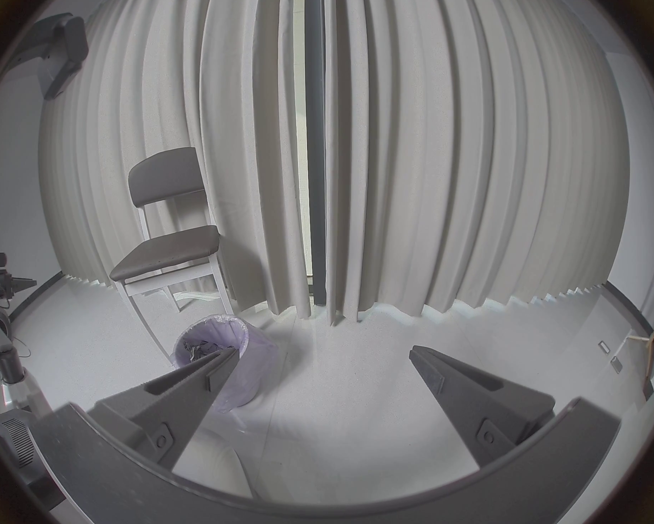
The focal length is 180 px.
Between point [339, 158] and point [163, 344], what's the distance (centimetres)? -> 108.7 centimetres
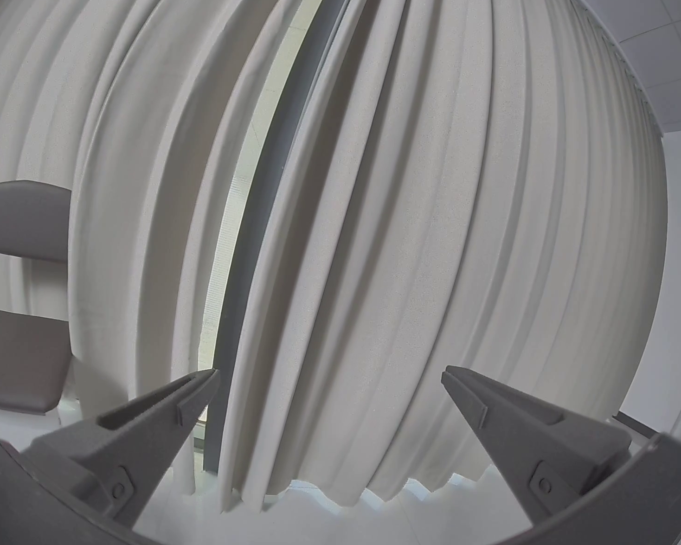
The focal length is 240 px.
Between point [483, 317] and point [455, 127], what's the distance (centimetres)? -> 48.8 centimetres
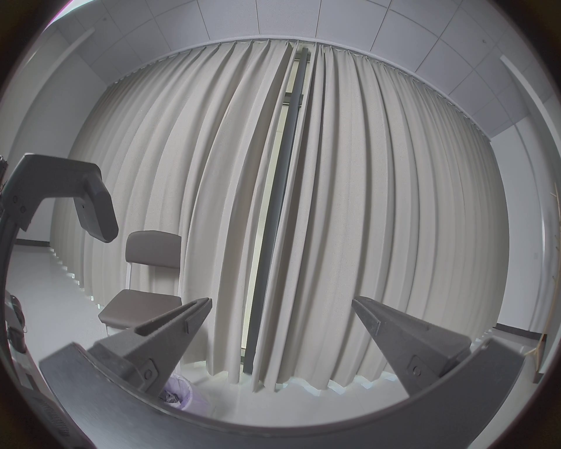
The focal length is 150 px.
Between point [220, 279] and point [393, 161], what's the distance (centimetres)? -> 119.8 centimetres
